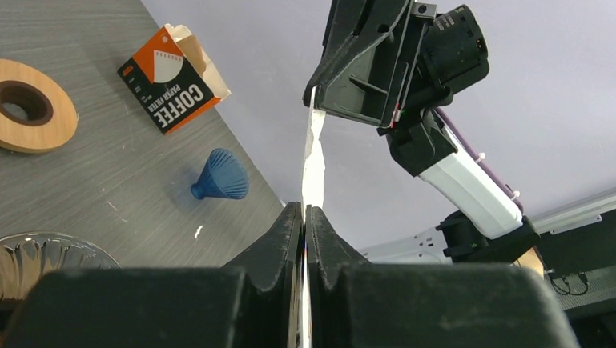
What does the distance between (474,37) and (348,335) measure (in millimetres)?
339

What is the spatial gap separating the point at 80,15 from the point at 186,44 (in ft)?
0.647

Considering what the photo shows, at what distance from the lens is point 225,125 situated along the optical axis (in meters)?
0.797

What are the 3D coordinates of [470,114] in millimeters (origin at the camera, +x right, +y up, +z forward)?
(341, 124, 722)

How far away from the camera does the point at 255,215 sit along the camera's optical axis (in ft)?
2.434

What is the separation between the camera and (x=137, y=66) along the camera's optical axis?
56.9 centimetres

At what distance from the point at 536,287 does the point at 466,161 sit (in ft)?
1.359

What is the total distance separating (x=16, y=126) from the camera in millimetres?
383

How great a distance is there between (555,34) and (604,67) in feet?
0.364

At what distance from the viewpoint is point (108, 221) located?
456mm

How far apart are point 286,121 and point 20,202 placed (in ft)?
1.806

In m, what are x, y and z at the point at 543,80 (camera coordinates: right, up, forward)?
(0.457, 0.182, 0.665)

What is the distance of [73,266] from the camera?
22.4 cm

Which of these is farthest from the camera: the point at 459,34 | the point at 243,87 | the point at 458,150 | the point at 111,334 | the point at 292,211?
the point at 243,87

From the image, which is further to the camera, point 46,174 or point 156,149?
point 156,149

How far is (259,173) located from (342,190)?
21.6 cm

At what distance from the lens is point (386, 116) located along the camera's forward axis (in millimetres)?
255

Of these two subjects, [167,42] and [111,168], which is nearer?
[111,168]

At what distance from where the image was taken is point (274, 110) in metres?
0.826

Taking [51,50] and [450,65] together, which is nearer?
[450,65]

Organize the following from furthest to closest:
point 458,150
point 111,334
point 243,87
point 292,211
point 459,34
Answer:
point 243,87
point 458,150
point 459,34
point 292,211
point 111,334

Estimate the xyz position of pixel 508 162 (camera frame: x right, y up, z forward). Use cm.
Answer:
(43.2, 2.6, 74.3)

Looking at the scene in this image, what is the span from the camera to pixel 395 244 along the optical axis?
1.922ft
